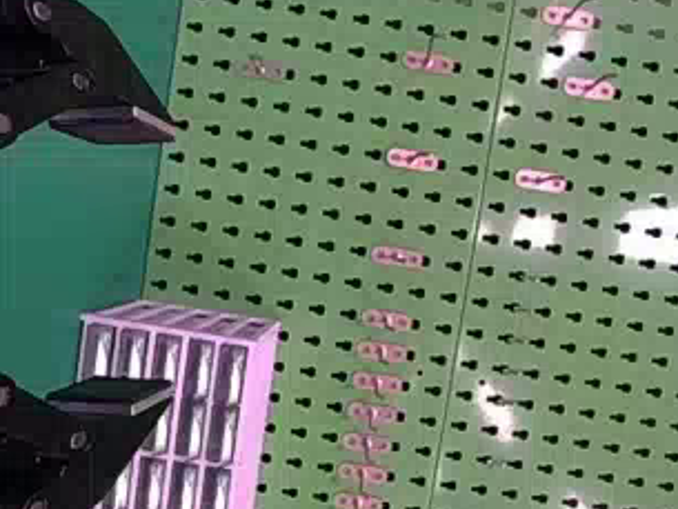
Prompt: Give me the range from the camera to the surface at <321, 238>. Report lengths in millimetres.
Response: 745 mm

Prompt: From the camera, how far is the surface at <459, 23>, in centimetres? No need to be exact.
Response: 71 cm

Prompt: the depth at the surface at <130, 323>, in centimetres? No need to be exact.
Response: 62 cm

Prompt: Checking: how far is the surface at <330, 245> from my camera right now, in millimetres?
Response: 772 mm

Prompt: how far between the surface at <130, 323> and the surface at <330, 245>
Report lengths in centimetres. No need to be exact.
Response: 31 cm

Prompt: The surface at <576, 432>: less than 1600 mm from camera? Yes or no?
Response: yes

